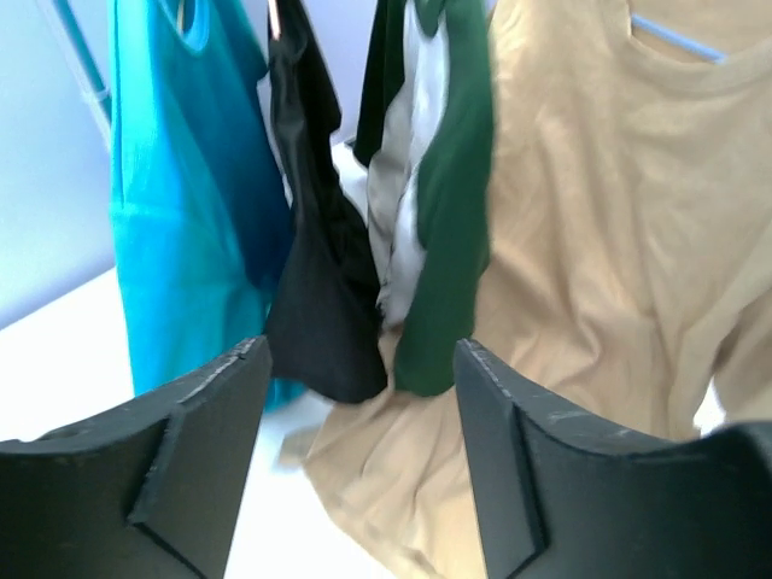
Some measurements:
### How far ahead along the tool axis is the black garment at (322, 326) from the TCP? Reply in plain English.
The black garment at (322, 326) is 0.110 m ahead.

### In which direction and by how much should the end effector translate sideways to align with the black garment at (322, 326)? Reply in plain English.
0.033 m to the left or so.

